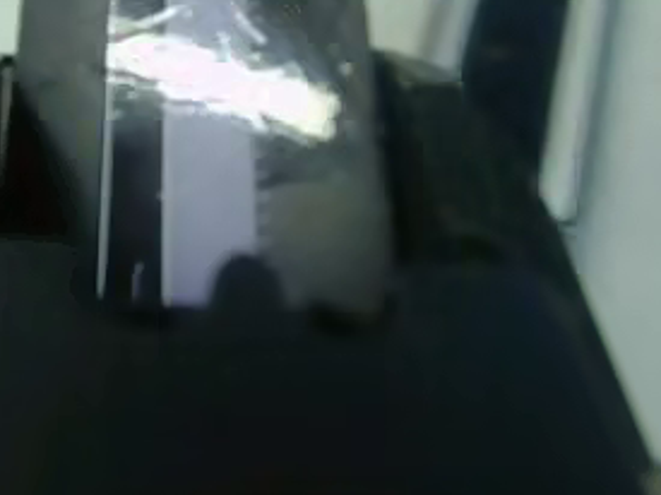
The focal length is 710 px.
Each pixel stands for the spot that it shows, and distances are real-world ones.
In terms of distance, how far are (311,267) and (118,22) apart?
0.04 m

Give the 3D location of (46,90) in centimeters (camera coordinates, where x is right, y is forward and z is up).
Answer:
(-4.0, 9.4, 2.2)

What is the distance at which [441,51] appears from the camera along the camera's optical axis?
225 mm

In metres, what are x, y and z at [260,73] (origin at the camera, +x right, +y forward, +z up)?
(-0.009, 0.092, 0.023)

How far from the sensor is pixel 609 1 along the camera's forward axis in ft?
0.76

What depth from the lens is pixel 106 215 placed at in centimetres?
8.9

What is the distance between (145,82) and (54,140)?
1.5 centimetres

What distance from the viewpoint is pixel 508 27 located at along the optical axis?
228 mm

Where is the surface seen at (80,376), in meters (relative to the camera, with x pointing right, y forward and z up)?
(-0.017, 0.050, -0.009)

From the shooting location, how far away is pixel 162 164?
0.09 meters

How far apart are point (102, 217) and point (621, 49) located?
212 mm

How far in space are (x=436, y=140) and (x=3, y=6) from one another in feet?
0.80

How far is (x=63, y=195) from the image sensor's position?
90 millimetres

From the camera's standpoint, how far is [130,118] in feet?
0.30

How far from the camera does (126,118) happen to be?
9.2cm

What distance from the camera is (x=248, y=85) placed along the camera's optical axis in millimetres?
92
